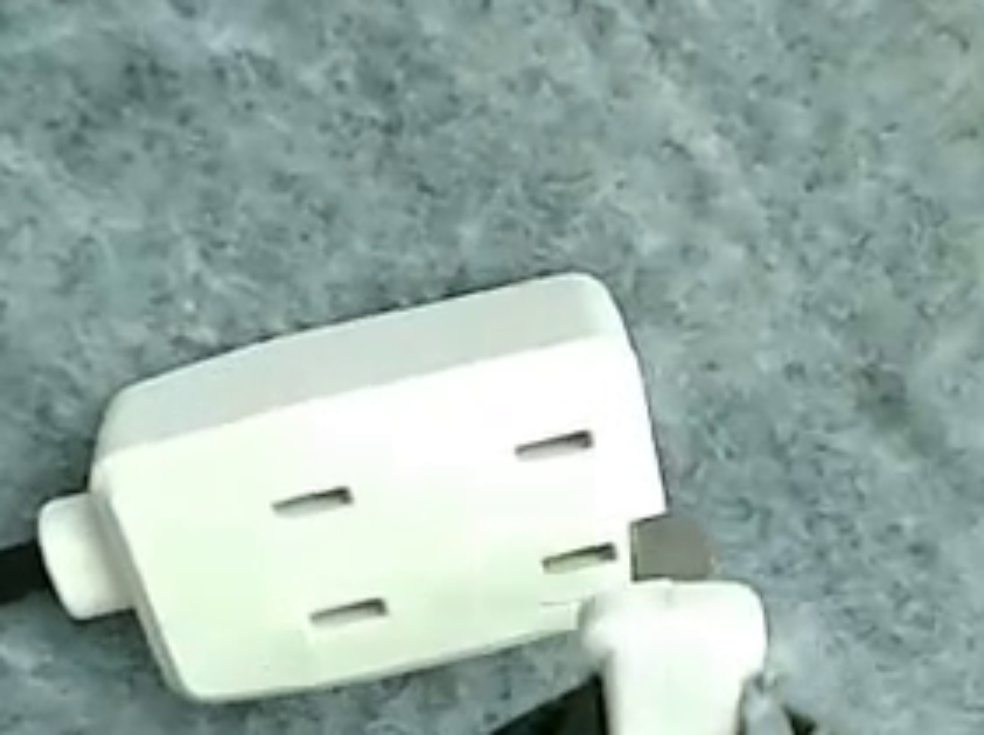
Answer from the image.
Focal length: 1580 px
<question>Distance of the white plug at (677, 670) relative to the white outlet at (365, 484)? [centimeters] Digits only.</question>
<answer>3.4</answer>
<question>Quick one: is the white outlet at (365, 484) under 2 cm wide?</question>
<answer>nope</answer>
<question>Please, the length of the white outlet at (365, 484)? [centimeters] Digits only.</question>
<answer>5.7</answer>
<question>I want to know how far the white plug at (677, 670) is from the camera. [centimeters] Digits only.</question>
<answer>13.1</answer>
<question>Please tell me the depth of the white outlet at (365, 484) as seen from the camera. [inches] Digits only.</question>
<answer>5.6</answer>
